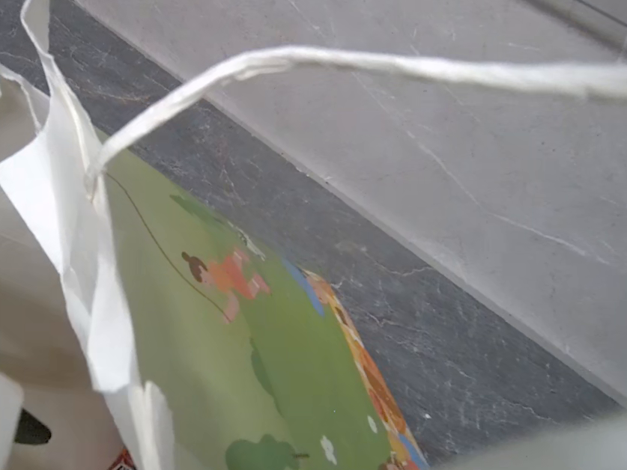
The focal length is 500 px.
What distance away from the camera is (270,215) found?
504mm

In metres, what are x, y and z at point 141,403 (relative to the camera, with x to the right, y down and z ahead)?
(-0.032, 0.030, 0.088)

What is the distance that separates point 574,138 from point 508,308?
0.560 ft

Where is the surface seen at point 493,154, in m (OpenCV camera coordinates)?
(0.151, -0.066, 0.532)

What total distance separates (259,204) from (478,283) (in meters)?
0.243

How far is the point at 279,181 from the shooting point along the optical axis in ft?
1.782

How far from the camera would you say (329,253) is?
50.6 centimetres

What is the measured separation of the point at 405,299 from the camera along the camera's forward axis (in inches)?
20.17

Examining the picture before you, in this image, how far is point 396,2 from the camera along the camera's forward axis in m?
0.505

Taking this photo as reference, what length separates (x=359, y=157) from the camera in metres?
0.581

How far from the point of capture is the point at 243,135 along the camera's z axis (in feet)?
1.858

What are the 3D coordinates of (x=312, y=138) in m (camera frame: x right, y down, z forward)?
(-0.009, -0.100, 0.590)

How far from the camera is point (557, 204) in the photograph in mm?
533

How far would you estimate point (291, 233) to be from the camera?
501 millimetres

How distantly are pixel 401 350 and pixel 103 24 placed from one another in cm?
52.3

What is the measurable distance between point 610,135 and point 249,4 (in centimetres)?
33.8

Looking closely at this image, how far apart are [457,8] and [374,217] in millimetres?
202
